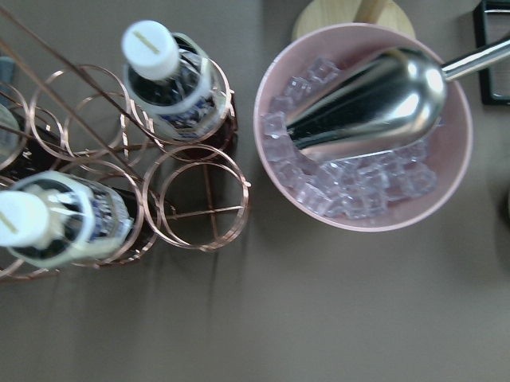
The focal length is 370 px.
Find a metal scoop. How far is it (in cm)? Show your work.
Position in the image: (386, 101)
Edges: (301, 151), (468, 54)
Span in pixels = √((468 - 301)² + (151 - 54)²) = 193 px
Physical span ≈ 17.8 cm
Distance from the camera = focal length · physical span / span in pixels = 370 · 17.8 / 193 = 34.1 cm
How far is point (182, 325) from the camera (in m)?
0.399
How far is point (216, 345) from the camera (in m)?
0.396
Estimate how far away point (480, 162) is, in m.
0.431
